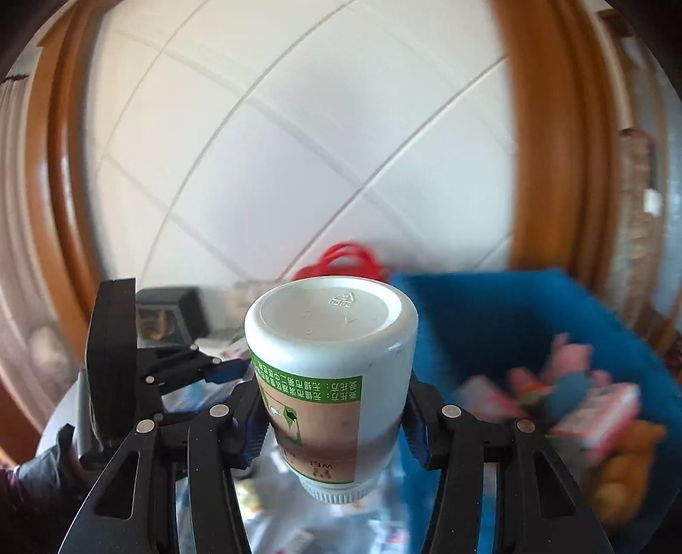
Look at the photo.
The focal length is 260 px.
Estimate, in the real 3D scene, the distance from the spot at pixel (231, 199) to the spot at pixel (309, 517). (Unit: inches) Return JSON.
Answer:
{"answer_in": 30.6}
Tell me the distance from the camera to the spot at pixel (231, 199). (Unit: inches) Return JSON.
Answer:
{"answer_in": 26.5}
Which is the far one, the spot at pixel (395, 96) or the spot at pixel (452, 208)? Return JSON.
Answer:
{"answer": "spot at pixel (452, 208)"}
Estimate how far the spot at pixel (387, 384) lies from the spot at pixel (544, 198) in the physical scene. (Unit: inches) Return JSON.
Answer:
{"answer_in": 30.3}
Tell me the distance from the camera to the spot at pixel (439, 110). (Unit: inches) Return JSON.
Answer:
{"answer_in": 21.4}
